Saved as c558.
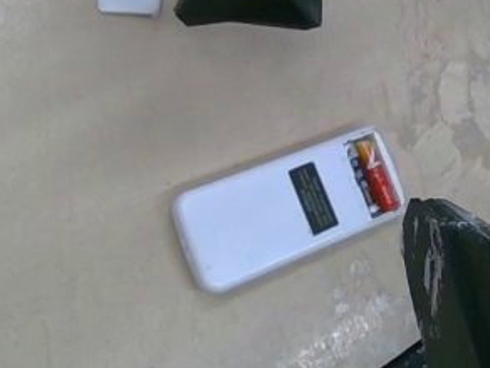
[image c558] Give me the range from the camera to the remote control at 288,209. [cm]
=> 38.2 centimetres
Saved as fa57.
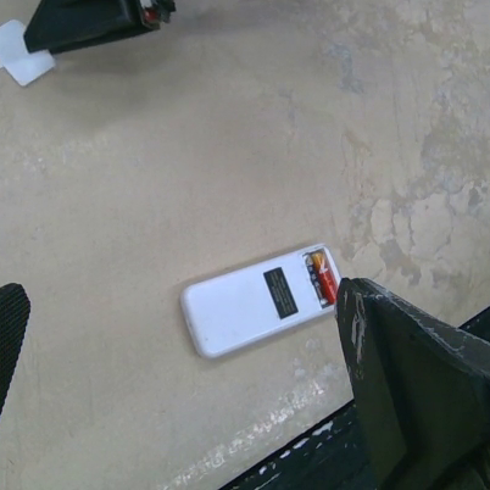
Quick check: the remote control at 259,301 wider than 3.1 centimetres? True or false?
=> true
